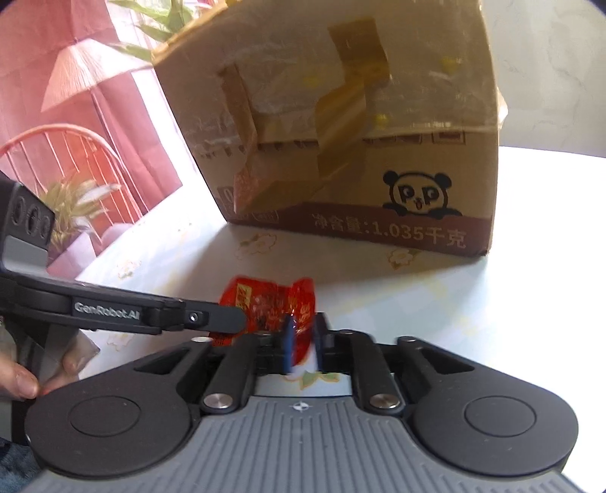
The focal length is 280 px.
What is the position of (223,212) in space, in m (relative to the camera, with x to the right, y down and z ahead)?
(-0.093, -0.046, 0.330)

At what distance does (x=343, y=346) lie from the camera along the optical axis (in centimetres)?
9.8

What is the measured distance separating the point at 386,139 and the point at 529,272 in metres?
0.14

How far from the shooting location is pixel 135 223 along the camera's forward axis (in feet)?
1.76

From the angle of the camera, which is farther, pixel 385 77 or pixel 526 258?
pixel 526 258

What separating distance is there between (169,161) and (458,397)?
2.230 ft

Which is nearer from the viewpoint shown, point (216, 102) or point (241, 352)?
point (241, 352)

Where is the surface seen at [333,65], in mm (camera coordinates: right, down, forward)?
(19, -109, 140)

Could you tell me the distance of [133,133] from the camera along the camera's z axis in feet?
1.63

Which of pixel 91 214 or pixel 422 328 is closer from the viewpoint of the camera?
pixel 422 328

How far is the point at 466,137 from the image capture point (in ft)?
0.42

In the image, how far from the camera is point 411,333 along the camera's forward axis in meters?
0.15

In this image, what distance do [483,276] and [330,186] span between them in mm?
131

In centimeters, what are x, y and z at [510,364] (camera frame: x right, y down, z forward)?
(11.3, 6.1, 11.3)

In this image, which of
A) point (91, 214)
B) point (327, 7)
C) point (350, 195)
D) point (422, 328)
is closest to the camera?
point (327, 7)

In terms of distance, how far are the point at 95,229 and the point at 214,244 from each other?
34.9cm

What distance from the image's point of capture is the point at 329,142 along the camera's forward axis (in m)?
0.16

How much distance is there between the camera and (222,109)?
0.21m

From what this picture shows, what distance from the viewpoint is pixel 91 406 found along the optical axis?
4.3cm

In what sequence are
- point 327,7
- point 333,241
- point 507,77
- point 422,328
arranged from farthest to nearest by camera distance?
point 507,77, point 333,241, point 422,328, point 327,7

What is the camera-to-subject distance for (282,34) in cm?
13.8

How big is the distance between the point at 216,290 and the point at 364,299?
132mm

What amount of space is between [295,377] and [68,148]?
0.57 m
